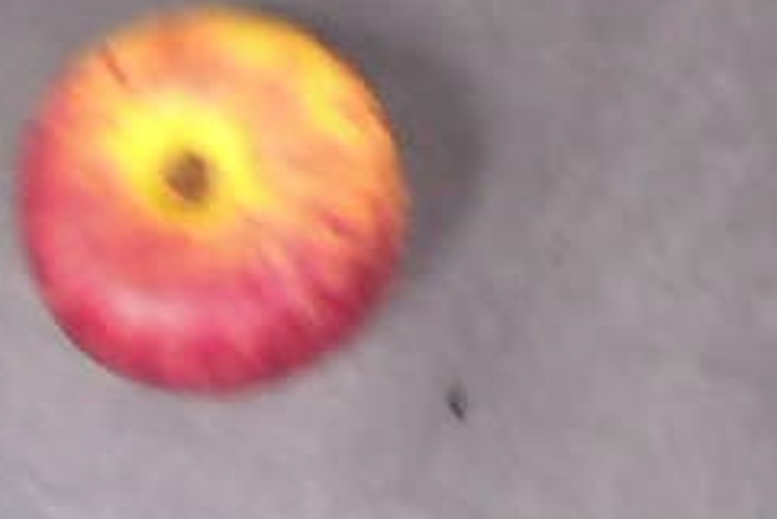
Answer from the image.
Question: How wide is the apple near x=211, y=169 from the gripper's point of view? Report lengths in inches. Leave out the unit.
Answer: 2.6

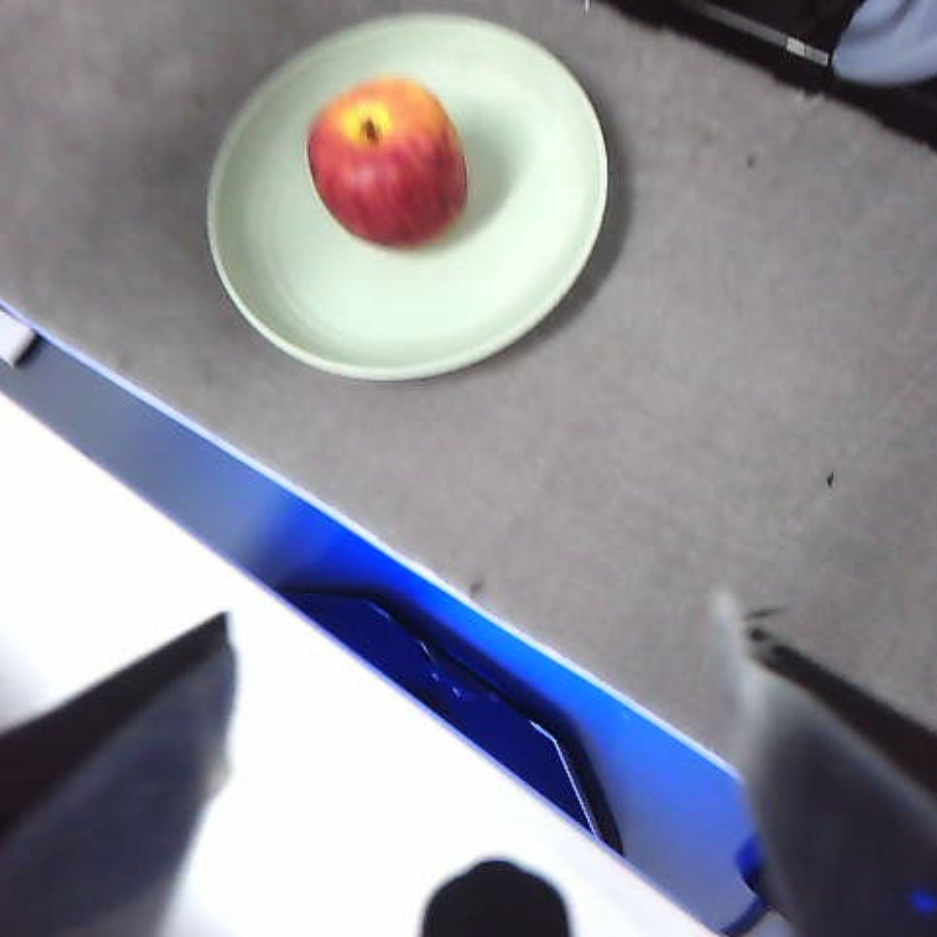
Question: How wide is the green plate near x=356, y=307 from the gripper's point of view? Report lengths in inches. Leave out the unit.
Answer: 7.8

